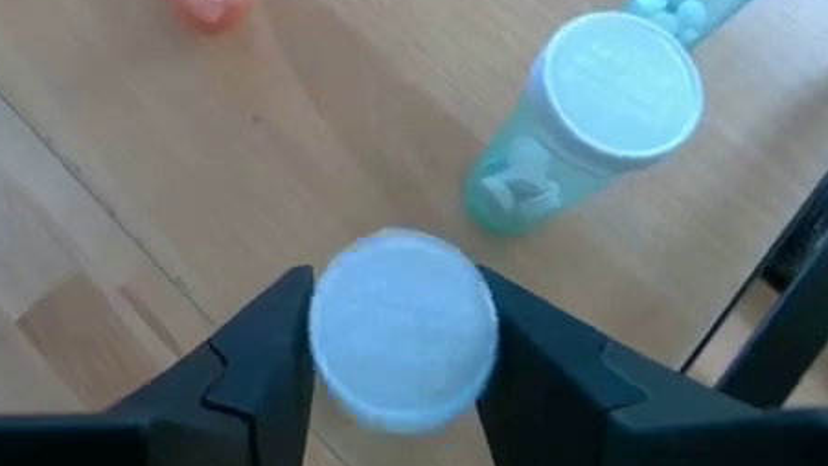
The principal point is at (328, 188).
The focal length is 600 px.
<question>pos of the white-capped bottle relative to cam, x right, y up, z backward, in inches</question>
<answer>[0.3, -0.7, -3.1]</answer>
